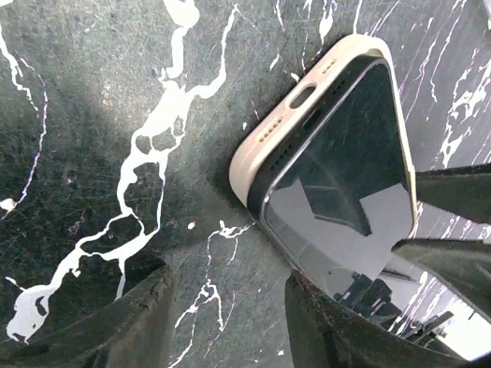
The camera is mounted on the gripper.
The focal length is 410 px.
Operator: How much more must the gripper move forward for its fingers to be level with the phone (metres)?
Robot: 0.028
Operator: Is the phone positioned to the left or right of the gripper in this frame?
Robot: right
